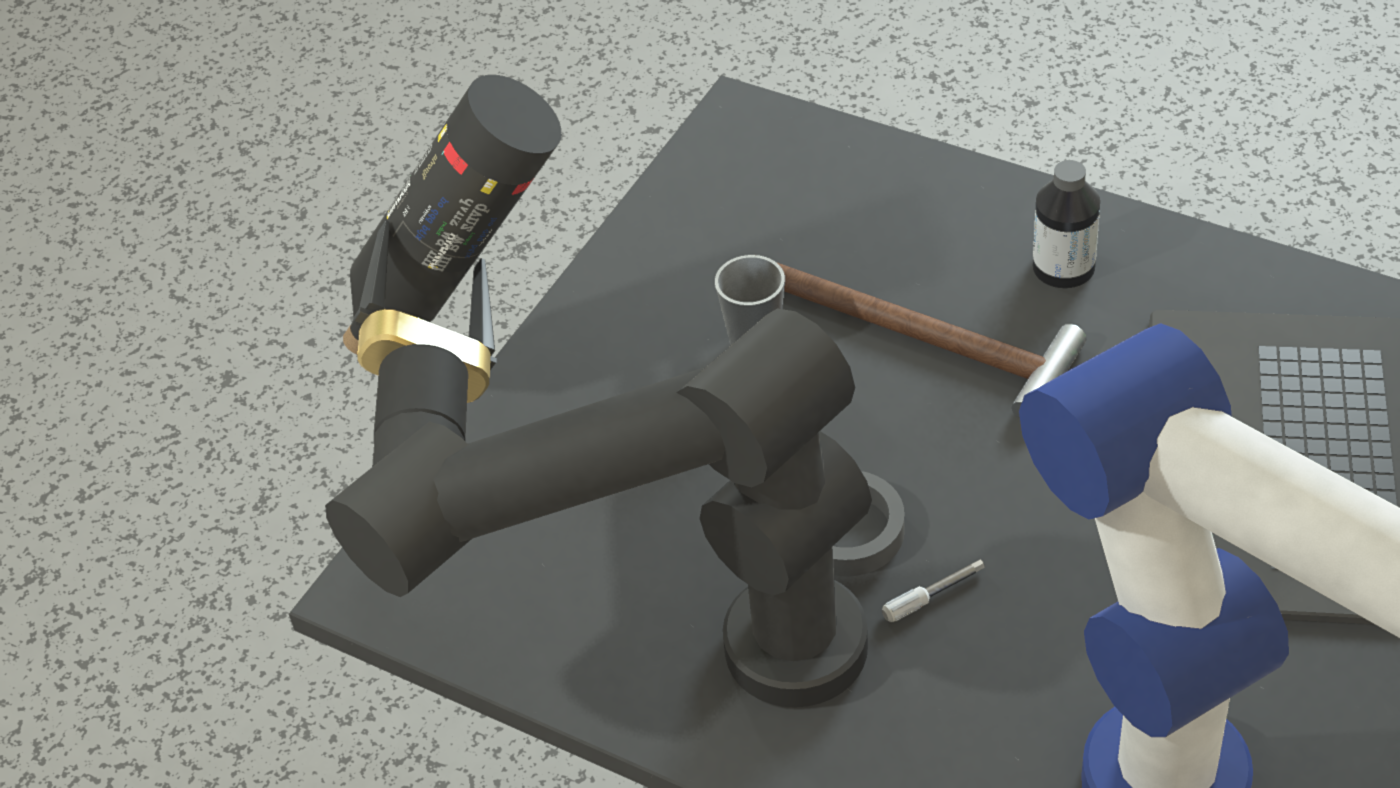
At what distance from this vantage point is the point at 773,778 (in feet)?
6.03

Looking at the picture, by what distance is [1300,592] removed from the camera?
190.7cm

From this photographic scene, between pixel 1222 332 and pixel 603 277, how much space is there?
61.0 centimetres

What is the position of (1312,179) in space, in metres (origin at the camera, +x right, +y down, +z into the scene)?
(0.897, -0.314, 3.263)

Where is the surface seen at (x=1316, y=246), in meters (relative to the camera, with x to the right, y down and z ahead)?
(0.878, -0.210, 3.171)

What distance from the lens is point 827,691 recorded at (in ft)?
6.14

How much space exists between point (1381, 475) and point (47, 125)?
7.683 ft

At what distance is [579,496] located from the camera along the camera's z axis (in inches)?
66.68

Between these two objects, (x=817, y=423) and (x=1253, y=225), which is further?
(x=1253, y=225)

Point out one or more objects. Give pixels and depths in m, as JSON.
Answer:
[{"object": "bottle", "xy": [459, 196], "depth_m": 1.865}, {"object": "hammer", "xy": [943, 332], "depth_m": 2.125}]

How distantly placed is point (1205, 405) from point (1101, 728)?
1.203ft

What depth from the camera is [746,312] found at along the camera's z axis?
2080 mm

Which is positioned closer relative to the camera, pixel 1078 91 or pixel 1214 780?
pixel 1214 780

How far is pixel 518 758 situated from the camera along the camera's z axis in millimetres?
2699

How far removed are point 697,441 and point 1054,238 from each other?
0.61m

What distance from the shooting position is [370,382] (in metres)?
3.13

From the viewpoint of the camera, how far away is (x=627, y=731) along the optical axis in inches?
74.00

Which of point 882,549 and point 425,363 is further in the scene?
point 882,549
